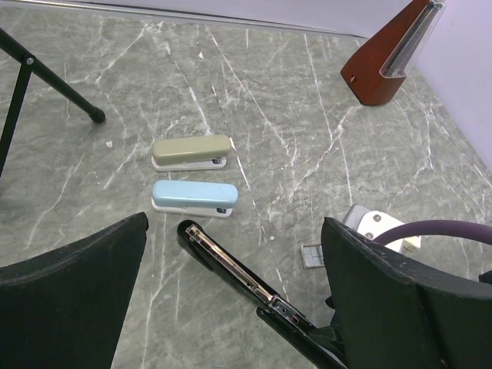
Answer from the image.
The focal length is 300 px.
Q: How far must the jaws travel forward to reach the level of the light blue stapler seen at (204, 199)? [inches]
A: approx. 5.5 inches
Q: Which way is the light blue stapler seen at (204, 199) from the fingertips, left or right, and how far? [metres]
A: 0.046 metres to the left
